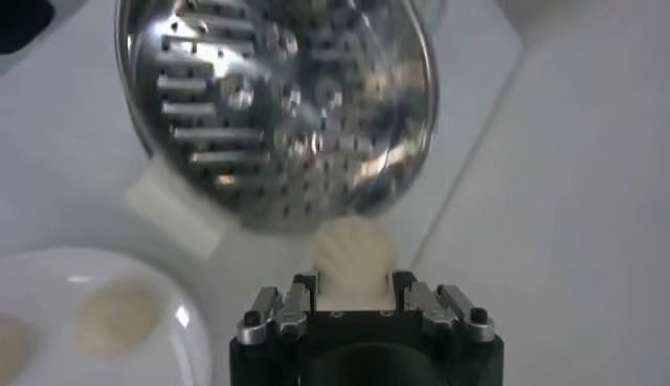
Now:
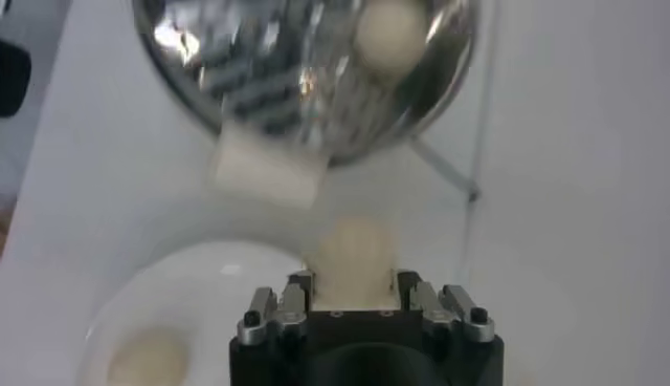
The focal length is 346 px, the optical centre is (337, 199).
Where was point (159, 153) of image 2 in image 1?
[100, 150]
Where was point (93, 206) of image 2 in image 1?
[7, 175]
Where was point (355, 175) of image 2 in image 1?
[280, 236]
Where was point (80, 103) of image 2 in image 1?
[44, 79]
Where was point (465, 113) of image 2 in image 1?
[401, 216]
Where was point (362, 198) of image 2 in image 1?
[279, 260]
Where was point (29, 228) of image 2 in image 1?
out of view
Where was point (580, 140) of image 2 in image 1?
[489, 274]
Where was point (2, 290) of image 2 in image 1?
out of view
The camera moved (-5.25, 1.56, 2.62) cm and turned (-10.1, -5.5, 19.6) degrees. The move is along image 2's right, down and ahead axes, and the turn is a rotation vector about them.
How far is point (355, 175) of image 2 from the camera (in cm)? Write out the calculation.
Same point in image 1: (280, 236)
Lens distortion: small
Corrected for the turn = (280, 236) rotated by (10.1, 5.5, -19.6) degrees = (319, 187)
Parallax in x = 319 − 355 = -36 px
Pixels from centre = 319 − 337 = -18 px
Depth = (focal length × move right − pixels from centre × move ahead) / parallax = (346 × (-5.25) − (-18) × 2.62) / (-36) = (-1816.5 − (-47.16)) / (-36) = -1769.34 / (-36) = 49.1 cm
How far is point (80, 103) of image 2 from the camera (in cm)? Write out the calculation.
Same point in image 1: (44, 79)
Lens distortion: small
Corrected for the turn = (44, 79) rotated by (10.1, 5.5, -19.6) degrees = (52, 120)
Parallax in x = 52 − 80 = -28 px
Pixels from centre = 52 − 337 = -285 px
Depth = (focal length × move right − pixels from centre × move ahead) / parallax = (346 × (-5.25) − (-285) × 2.62) / (-28) = (-1816.5 − (-746.7)) / (-28) = -1069.8 / (-28) = 38.2 cm
